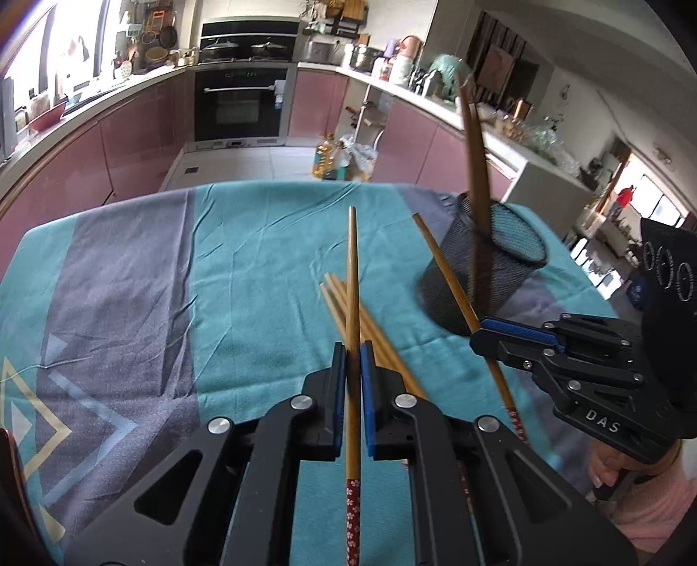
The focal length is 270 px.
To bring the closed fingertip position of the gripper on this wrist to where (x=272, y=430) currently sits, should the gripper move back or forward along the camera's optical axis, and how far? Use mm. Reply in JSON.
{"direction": "back", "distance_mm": 65}

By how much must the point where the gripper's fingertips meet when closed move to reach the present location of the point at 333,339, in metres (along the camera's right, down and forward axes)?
(-0.013, 0.008, 0.065)

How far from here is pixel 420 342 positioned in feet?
0.689

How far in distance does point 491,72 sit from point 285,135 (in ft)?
9.441

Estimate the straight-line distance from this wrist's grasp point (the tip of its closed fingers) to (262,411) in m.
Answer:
0.074

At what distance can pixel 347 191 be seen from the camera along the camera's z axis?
32.0 cm

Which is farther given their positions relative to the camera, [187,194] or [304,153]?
[304,153]

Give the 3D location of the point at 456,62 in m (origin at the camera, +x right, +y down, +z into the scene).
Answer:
(0.636, -1.324, 1.113)

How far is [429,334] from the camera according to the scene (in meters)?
0.217

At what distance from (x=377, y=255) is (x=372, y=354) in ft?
0.554

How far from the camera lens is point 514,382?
7.74 inches

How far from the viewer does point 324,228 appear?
27.8cm

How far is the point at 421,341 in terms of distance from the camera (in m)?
0.210

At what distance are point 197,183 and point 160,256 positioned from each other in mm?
1733

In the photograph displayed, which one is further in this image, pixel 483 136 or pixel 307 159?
pixel 307 159

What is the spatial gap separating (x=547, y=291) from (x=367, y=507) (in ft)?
1.138

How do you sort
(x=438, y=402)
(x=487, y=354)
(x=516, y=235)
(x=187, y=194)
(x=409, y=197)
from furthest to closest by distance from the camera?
1. (x=409, y=197)
2. (x=187, y=194)
3. (x=516, y=235)
4. (x=438, y=402)
5. (x=487, y=354)

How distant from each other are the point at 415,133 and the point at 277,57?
1.617 m

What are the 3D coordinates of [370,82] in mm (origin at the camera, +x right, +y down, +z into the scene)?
(113, -1171, 1262)

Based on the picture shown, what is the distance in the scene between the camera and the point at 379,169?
1.390 meters

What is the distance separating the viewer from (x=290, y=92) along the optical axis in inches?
69.36

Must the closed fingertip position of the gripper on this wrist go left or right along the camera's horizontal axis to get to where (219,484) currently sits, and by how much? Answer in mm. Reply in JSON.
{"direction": "left", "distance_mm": 33}

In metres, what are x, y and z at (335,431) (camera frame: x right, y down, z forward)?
(-0.005, 0.045, 0.071)

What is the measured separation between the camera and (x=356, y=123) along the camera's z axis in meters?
1.595

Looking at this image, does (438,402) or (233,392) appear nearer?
(233,392)

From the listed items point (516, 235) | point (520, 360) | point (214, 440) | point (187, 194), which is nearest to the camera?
point (214, 440)

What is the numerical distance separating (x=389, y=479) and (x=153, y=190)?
173.1 centimetres
